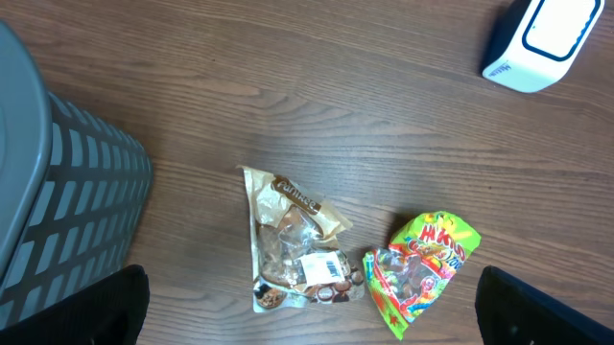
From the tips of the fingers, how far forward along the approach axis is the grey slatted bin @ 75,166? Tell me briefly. 12.0 cm more.
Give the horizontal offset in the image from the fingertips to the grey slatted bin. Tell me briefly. Close to 15.9 cm to the left.
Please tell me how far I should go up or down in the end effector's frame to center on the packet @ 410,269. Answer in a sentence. Move the gripper 21.6 cm down.
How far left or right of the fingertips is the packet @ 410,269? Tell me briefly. Just about 13.1 cm to the right.
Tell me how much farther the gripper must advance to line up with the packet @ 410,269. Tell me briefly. Roughly 23.5 cm.
